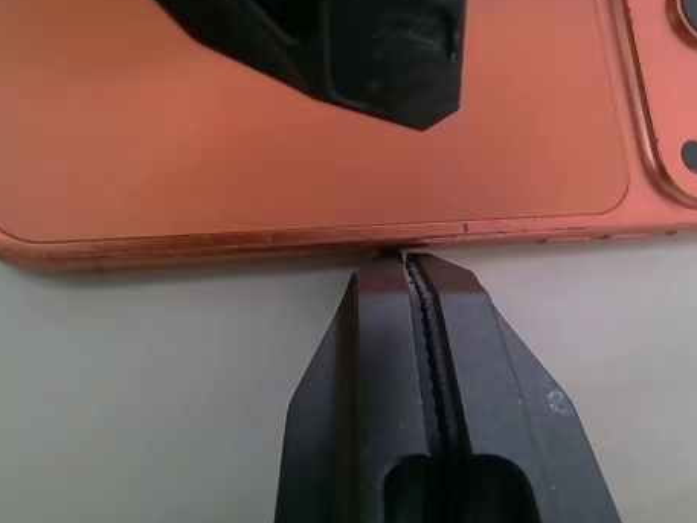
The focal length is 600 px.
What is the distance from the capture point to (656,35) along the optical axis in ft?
0.39

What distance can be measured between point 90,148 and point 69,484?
0.05 m

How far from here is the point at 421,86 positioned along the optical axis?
68mm

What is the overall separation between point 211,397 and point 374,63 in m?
0.06

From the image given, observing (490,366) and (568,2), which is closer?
(490,366)

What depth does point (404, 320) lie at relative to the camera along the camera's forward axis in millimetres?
72

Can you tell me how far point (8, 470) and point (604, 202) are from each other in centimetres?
10.5

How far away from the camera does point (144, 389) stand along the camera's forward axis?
0.09 metres

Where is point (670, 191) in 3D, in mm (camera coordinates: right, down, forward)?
(61, -13, 112)

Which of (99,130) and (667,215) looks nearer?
(99,130)

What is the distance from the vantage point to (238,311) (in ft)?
0.31

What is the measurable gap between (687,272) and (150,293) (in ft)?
0.34

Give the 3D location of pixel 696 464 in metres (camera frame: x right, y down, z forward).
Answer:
(0.065, 0.038, 0.113)

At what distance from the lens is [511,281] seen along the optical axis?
107 mm

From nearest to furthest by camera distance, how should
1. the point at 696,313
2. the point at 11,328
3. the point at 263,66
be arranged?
the point at 263,66 → the point at 11,328 → the point at 696,313

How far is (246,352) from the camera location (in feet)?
0.31

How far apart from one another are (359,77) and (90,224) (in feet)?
0.14

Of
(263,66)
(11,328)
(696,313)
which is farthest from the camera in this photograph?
(696,313)

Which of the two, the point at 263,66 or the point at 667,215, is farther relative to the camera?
the point at 667,215

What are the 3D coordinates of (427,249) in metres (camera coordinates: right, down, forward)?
(0.013, -0.002, 0.100)

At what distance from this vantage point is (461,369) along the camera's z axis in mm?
65

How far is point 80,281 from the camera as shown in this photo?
0.09 meters

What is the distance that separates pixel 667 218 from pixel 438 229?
0.164ft
